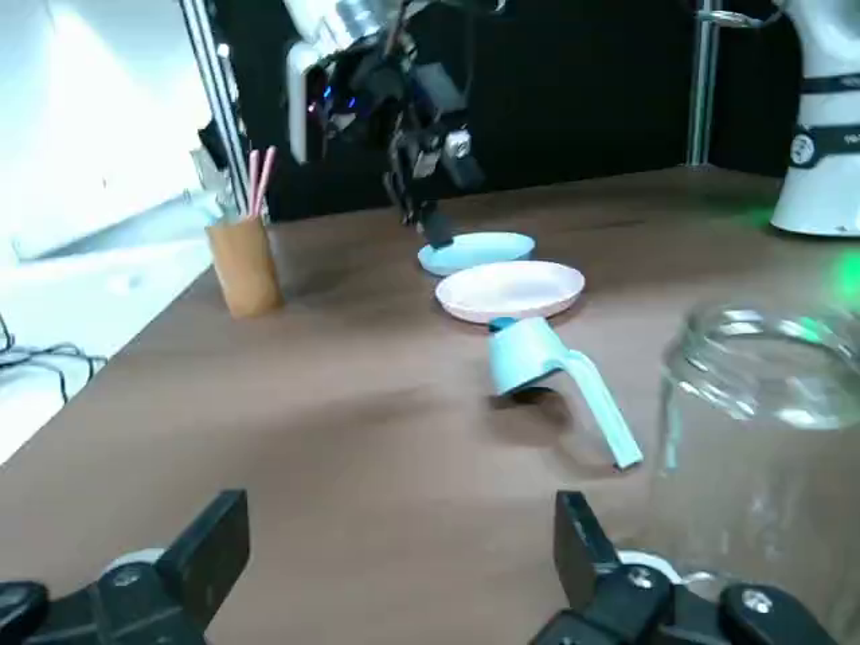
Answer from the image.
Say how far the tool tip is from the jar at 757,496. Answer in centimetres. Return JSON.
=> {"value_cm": 15.3}
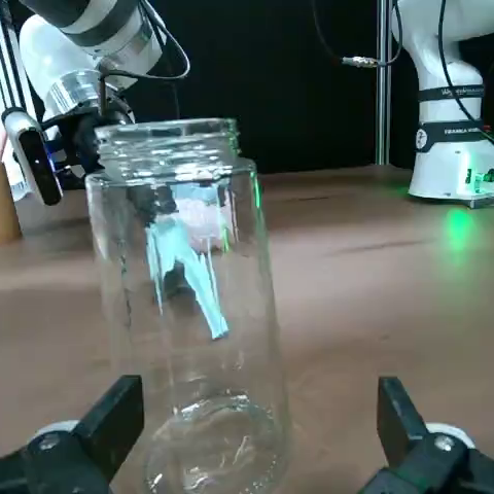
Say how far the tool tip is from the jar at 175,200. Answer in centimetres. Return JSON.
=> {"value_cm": 7.8}
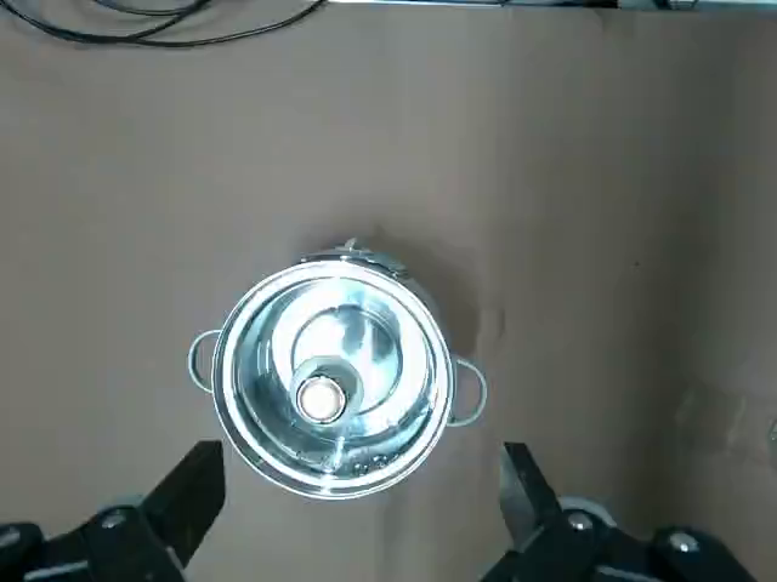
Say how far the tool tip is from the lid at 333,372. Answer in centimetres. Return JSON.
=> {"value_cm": 27.3}
